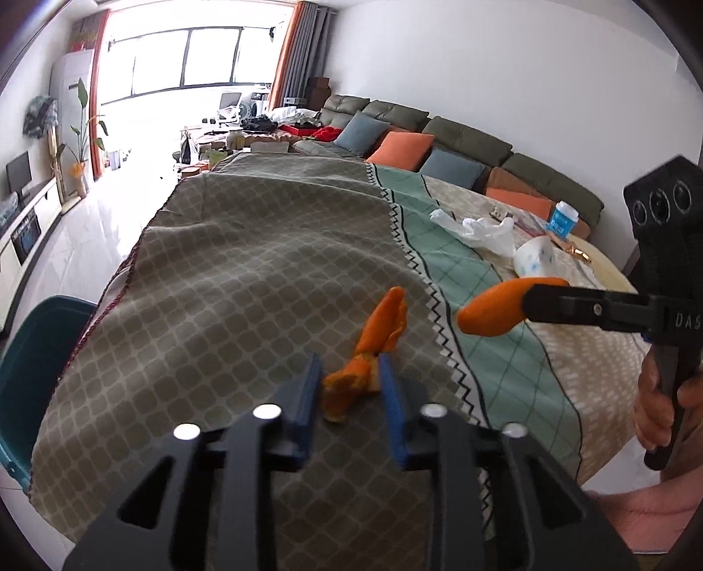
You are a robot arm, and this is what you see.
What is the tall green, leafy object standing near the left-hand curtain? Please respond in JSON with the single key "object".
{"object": "plant"}
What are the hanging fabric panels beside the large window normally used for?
They are normally used to block light and provide privacy.
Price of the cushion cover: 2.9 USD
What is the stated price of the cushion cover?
The stated price of the cushion cover is 2.9 USD.
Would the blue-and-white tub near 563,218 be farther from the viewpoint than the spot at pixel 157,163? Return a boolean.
False
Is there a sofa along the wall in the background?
Yes, there is.
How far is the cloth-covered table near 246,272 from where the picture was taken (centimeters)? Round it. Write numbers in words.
Sixteen centimetres.
